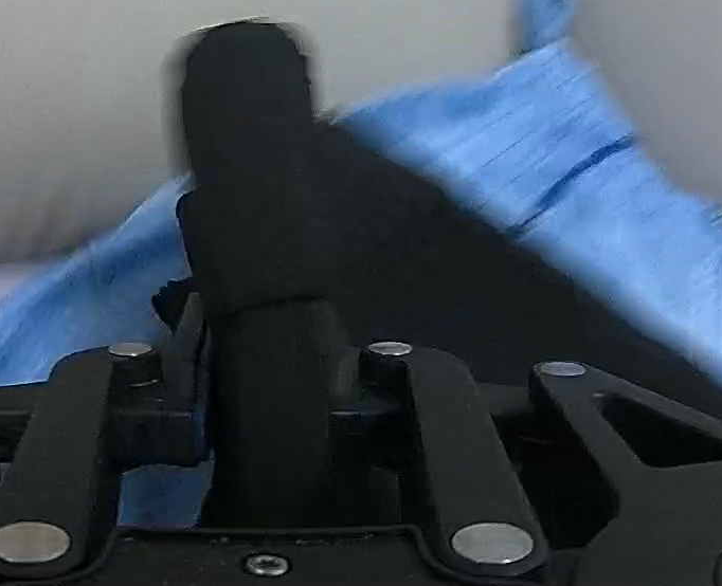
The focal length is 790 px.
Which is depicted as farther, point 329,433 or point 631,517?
point 329,433

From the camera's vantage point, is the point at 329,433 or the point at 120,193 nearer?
the point at 329,433

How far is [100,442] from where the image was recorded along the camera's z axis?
0.080 m

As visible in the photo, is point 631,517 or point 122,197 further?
point 122,197

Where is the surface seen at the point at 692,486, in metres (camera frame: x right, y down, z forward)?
(0.033, 0.021, 0.073)

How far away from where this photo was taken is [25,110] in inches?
7.11

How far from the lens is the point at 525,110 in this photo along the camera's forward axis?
430mm

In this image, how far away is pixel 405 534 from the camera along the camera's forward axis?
70mm

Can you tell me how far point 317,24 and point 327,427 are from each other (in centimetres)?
22.0

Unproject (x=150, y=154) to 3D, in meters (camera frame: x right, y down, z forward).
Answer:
(-0.063, -0.040, 0.226)

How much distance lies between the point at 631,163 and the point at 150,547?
45.7 cm

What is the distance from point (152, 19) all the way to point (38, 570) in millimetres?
194

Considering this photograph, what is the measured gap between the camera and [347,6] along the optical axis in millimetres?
309

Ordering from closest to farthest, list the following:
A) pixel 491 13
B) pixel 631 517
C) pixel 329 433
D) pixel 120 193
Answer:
pixel 631 517 < pixel 329 433 < pixel 120 193 < pixel 491 13

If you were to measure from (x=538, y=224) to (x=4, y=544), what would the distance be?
31.6 cm

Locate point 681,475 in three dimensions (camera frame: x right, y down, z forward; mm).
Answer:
(33, 20, 75)

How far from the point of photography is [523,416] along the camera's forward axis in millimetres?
98

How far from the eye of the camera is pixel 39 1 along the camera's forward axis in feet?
0.589

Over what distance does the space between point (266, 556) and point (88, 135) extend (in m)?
0.165

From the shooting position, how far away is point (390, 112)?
1.064ft

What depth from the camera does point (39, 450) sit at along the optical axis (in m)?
0.077

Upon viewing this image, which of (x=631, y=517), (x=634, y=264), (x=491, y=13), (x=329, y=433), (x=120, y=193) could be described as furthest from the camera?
(x=491, y=13)

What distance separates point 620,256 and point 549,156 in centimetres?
9.0
